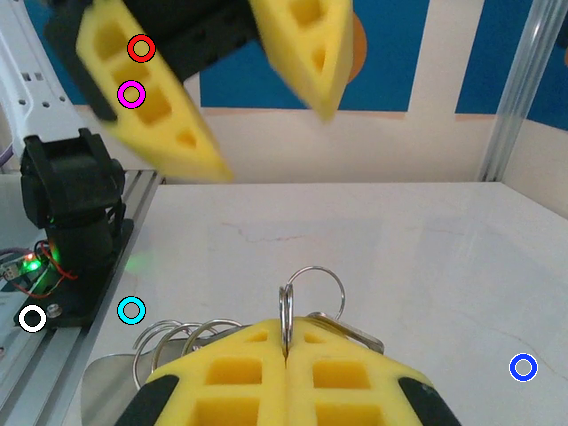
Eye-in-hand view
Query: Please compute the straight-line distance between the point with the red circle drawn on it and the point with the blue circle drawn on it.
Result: Roughly 38.4 centimetres
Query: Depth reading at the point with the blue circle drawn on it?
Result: Roughly 31.3 centimetres
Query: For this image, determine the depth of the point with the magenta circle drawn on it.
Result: Roughly 10.5 centimetres
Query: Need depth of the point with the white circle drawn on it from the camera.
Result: Roughly 32.5 centimetres
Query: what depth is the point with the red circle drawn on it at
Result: Roughly 10.4 centimetres
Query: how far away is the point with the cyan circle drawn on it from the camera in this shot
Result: Roughly 35.2 centimetres
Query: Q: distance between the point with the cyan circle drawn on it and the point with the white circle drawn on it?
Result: Roughly 8.7 centimetres
